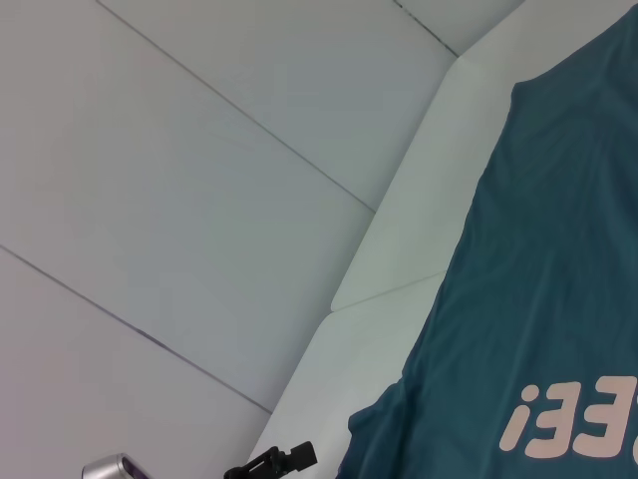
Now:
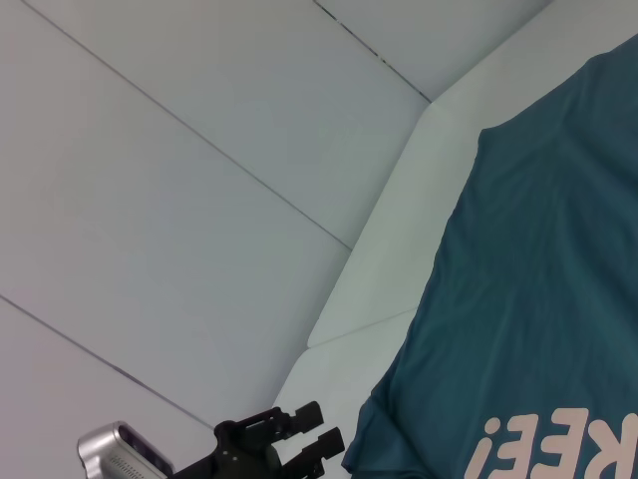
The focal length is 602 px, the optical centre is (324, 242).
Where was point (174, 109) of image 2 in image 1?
[193, 66]
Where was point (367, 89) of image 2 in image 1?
[391, 43]
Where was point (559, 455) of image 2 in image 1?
[605, 425]
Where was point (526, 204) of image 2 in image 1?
[565, 161]
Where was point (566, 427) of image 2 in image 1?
[612, 396]
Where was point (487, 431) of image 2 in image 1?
[525, 399]
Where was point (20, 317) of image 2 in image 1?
[43, 280]
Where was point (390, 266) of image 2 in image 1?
[416, 229]
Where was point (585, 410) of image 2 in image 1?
[633, 378]
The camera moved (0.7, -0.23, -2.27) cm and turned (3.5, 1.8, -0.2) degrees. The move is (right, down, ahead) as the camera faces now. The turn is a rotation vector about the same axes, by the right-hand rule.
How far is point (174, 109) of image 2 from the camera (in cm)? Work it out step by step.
Match in image 1: (193, 66)
Lens distortion: small
Without the rotation = (193, 66) rotated by (-3.5, -1.8, 0.2) degrees = (176, 104)
Shift in y = 104 - 109 = -5 px, too small to triangulate
Depth: about 102.6 cm
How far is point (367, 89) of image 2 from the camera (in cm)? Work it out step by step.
Match in image 1: (391, 43)
Lens distortion: small
Without the rotation = (391, 43) rotated by (-3.5, -1.8, 0.2) degrees = (371, 84)
Shift in y = 84 - 89 = -5 px, too small to triangulate
Depth: about 122.8 cm
